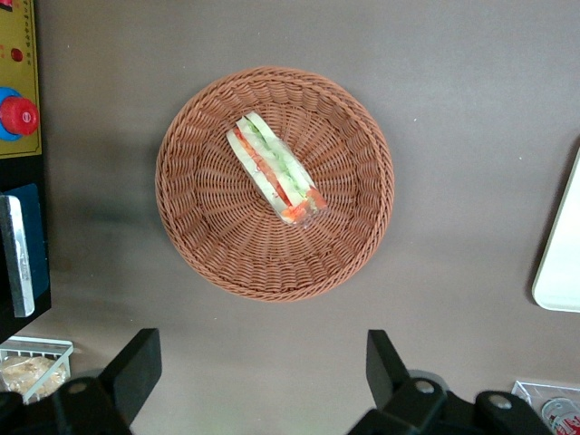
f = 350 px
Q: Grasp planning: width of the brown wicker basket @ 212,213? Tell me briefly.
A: Best guess: 11.4 inches.
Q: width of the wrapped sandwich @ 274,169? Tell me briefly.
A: That'd be about 2.0 inches.
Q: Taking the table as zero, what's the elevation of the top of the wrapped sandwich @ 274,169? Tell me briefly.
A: Its top is 4.9 inches up.
